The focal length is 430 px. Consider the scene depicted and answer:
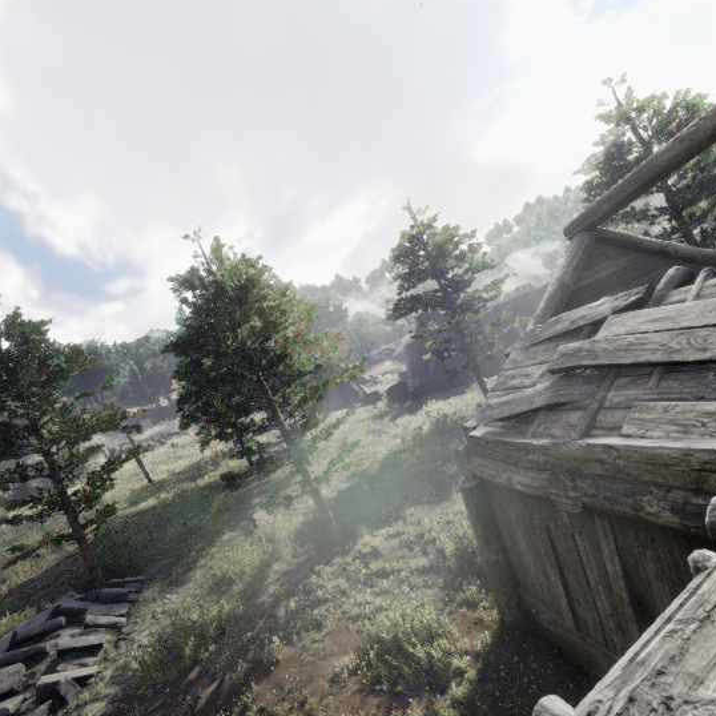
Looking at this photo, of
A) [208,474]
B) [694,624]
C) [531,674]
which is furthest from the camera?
[208,474]

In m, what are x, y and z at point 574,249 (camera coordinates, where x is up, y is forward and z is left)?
(2.17, 8.99, -4.38)

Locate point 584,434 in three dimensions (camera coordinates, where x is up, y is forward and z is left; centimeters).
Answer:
(-90, 502, -261)

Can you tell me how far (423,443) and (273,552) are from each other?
925 cm

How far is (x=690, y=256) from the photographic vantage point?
952cm

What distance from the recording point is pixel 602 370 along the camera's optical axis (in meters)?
5.54

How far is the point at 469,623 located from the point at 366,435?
17260 mm

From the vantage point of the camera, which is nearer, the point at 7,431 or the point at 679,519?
the point at 679,519

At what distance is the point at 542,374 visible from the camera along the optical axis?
6718 mm

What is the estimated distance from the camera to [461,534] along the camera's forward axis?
10391mm

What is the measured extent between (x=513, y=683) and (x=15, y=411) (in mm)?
14939

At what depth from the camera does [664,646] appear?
2.32 meters

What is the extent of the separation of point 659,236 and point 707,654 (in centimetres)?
1646

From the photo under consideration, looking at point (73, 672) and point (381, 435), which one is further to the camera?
point (381, 435)

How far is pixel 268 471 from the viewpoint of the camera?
1166 cm

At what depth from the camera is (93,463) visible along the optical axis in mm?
42341

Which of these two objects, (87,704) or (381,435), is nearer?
(87,704)

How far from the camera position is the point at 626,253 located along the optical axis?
30.6 ft

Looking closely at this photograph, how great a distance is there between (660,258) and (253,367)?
9852mm

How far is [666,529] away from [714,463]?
1.02m

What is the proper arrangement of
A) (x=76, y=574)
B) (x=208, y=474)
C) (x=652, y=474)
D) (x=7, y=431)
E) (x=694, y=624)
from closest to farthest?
(x=694, y=624), (x=652, y=474), (x=7, y=431), (x=76, y=574), (x=208, y=474)

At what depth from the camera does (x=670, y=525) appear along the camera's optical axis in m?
3.97

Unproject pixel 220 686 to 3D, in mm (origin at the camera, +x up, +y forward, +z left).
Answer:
(-6657, 8213, 2798)
